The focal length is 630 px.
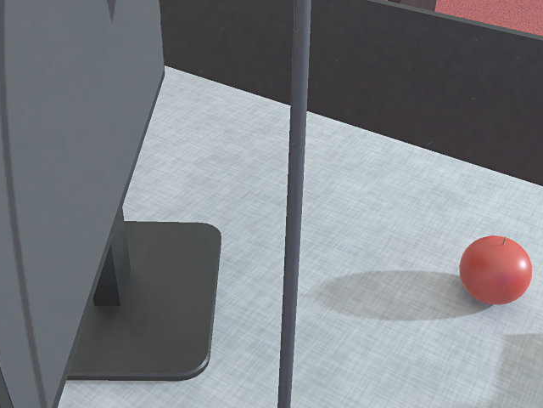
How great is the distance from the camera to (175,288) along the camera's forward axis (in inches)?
25.12

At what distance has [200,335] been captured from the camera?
0.59m

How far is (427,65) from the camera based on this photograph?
1.06 m

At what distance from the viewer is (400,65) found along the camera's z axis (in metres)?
1.09

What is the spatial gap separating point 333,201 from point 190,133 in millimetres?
254

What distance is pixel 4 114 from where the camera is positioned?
30.6 centimetres

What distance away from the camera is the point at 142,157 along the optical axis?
33.73 inches

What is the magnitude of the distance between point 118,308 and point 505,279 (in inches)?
14.77

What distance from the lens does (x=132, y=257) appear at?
674mm

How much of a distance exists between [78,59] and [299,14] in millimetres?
189

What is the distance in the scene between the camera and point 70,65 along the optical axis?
0.41m

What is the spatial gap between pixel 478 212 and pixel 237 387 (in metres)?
0.39

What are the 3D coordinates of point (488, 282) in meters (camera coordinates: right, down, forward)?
(0.212, 0.077, 0.609)

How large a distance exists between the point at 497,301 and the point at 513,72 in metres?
0.50

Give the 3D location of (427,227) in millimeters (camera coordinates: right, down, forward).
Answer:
(186, 28, 749)

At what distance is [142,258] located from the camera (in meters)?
0.67

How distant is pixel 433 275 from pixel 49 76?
460mm

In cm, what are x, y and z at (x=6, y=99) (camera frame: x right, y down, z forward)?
(-12.7, -5.0, 30.7)
